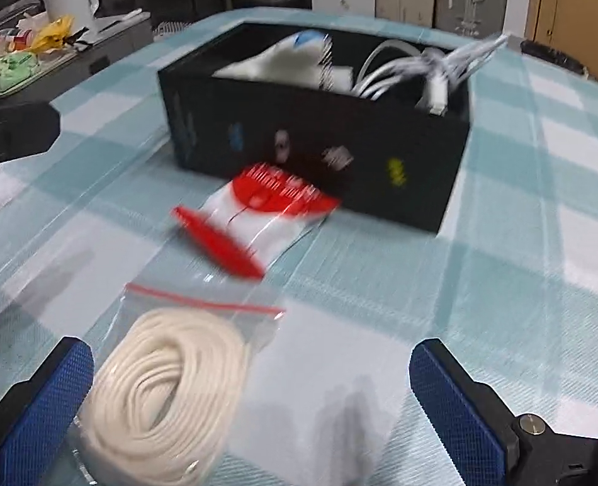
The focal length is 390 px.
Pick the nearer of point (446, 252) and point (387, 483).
Point (387, 483), I think.
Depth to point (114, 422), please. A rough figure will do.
About 12 cm.
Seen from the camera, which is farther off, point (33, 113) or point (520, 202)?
Point (520, 202) is the farther one.
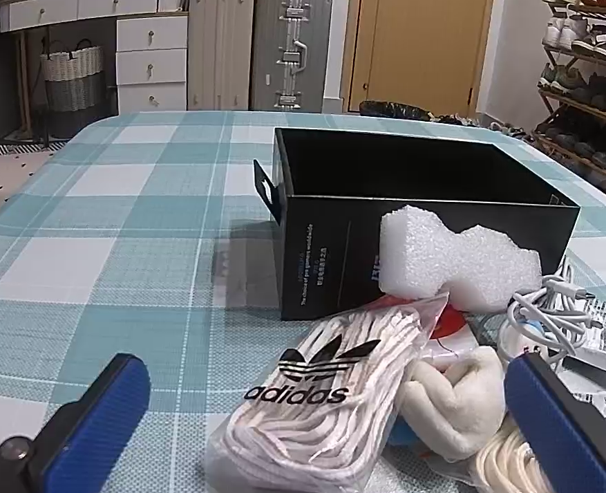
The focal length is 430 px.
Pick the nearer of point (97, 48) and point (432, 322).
Point (432, 322), I think.
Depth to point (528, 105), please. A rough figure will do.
About 206 cm.
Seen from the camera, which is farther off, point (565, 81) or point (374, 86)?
Point (374, 86) is the farther one.
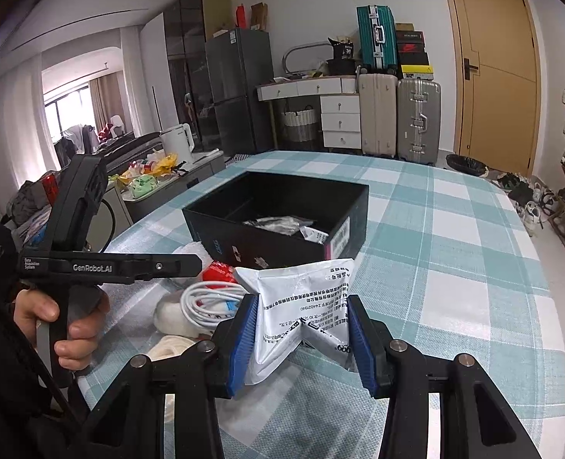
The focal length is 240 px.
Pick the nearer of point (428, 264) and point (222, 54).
Point (428, 264), I think.
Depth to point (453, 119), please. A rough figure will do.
About 159 cm.
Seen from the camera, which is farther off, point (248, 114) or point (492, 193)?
Point (248, 114) is the farther one.
